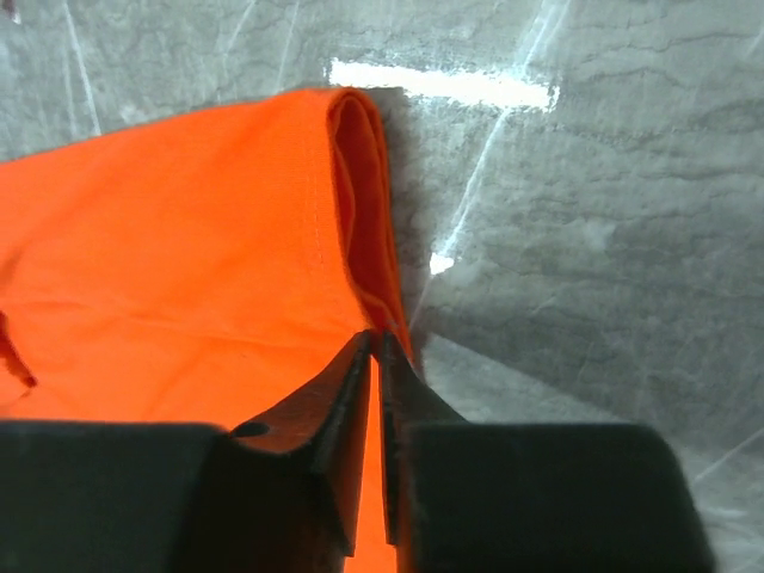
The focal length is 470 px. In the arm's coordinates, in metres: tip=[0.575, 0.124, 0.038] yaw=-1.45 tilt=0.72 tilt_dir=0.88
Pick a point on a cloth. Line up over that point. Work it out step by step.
Cloth: at (195, 257)
Going straight down, the gripper lands at: (374, 342)
Error right in the picture ≈ -0.090 m
Error up in the picture ≈ 0.012 m
Picture right, in the arm's axes = (cos(yaw), sin(yaw)) = (cos(-1.45), sin(-1.45)) = (0.121, -0.993)
Picture up, in the arm's axes = (-sin(yaw), cos(yaw)) = (0.993, 0.121)
Move = error right × picture right + error up × picture up = -0.090 × (0.121, -0.993) + 0.012 × (0.993, 0.121) = (0.001, 0.091) m
Target = tip + move = (0.575, 0.124) + (0.001, 0.091) = (0.576, 0.215) m
Length of the move = √(0.001² + 0.091²) = 0.091 m
Lined up before moving (within 0.02 m)? 0.091 ≥ 0.02, so no
